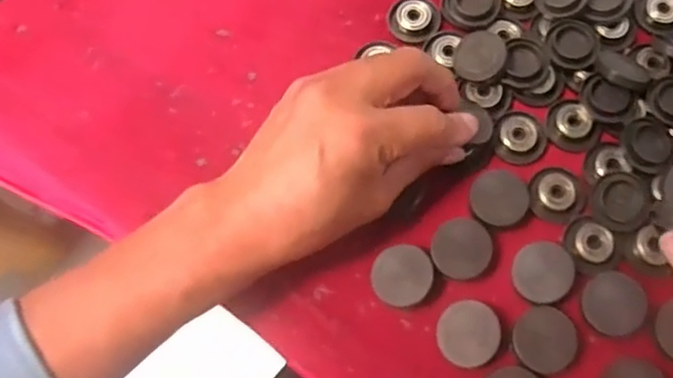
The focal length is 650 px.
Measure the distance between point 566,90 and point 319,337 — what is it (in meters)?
0.203

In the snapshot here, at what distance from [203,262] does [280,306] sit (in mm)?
65

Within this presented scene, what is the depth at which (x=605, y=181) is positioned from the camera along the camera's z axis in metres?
0.346

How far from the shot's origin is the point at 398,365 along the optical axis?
0.350 m

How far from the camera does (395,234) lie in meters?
0.363

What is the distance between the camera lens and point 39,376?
31.6cm

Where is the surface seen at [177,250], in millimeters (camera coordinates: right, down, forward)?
(-73, 28, 325)

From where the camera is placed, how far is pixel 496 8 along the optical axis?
385 millimetres

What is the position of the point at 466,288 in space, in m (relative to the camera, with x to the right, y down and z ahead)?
(0.072, 0.054, 0.355)

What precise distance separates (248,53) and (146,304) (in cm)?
17.2

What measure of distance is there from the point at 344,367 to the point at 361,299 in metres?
0.036

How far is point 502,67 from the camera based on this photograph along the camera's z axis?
14.74 inches

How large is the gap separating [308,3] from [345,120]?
0.164 meters

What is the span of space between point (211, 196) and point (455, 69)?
0.516 ft

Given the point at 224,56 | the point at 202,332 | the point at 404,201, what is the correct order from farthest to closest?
the point at 202,332 > the point at 224,56 > the point at 404,201

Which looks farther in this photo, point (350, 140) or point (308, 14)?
point (308, 14)

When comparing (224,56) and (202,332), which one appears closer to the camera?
(224,56)

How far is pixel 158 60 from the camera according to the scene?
1.394ft

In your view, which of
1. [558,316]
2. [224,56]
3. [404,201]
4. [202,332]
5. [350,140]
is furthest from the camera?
[202,332]

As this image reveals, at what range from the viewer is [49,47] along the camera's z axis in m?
0.438

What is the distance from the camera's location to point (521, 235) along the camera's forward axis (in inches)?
14.07

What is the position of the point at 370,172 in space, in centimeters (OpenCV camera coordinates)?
(1.7, -0.8, 30.7)

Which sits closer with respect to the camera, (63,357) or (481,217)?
(63,357)
